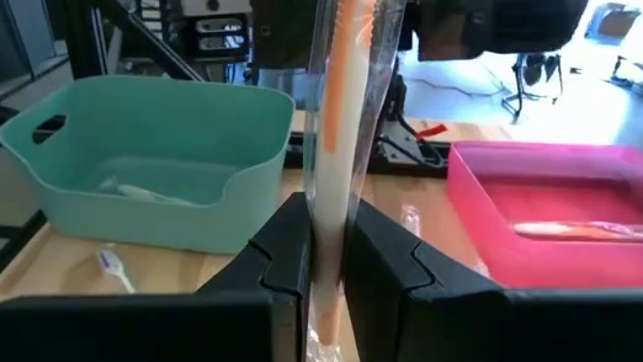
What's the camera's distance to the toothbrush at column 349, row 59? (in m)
0.080 m.
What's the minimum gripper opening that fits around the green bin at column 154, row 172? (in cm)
26.1 cm.
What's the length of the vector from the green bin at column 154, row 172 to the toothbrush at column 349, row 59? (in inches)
19.1 in.
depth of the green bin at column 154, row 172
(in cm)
52.3 cm.
